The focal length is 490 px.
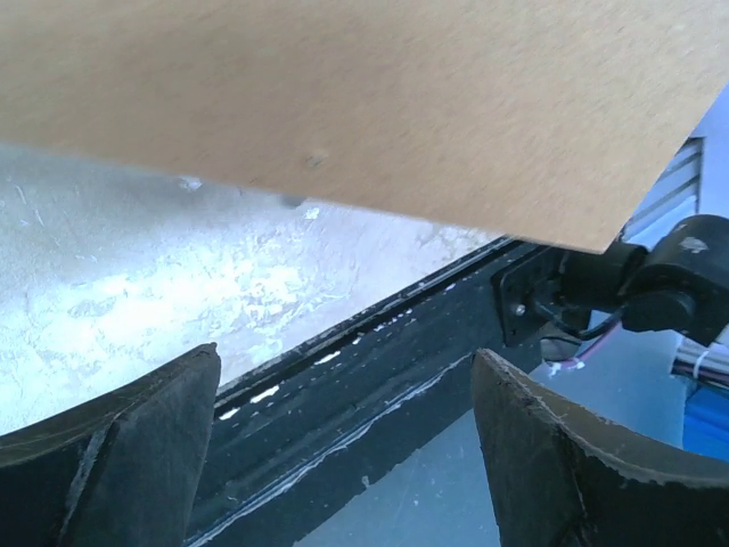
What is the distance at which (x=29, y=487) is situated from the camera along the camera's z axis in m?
0.06

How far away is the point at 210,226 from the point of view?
9.68 inches

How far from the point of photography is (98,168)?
211mm

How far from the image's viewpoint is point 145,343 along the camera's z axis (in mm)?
237

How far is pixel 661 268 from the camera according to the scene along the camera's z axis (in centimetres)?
34.3

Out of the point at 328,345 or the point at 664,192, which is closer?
the point at 328,345

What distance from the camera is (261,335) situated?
0.902 feet

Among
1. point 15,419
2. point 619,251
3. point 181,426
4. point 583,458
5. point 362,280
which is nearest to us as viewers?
point 583,458

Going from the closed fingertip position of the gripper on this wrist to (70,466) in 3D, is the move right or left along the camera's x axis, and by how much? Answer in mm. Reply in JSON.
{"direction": "left", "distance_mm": 38}

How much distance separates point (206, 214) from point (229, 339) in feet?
0.22

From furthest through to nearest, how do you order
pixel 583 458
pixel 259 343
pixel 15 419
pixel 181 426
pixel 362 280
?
pixel 362 280, pixel 259 343, pixel 15 419, pixel 181 426, pixel 583 458

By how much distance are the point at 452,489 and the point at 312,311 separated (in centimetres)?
22.4

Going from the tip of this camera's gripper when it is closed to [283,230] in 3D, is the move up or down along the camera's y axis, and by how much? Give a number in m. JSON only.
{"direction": "up", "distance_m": 0.049}

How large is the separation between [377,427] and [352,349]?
0.07 metres

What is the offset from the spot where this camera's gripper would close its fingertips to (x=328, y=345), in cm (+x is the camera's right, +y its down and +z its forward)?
(-1.7, 2.1, 16.7)

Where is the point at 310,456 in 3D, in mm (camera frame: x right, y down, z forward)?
(-35, 118, 316)

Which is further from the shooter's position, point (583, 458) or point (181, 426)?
point (181, 426)

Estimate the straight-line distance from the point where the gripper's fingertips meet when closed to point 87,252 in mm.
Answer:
138

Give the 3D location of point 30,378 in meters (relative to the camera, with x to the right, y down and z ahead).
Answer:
(-0.143, 0.045, 0.210)

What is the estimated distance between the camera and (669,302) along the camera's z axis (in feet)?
1.11

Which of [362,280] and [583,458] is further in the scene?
[362,280]

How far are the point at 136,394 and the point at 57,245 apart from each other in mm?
139

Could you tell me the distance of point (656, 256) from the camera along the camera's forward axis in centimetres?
35.1

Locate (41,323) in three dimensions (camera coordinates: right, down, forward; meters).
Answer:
(-0.138, 0.021, 0.209)

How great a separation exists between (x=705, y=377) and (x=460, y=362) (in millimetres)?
475

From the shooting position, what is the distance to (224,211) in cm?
24.9

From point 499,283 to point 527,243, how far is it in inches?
2.05
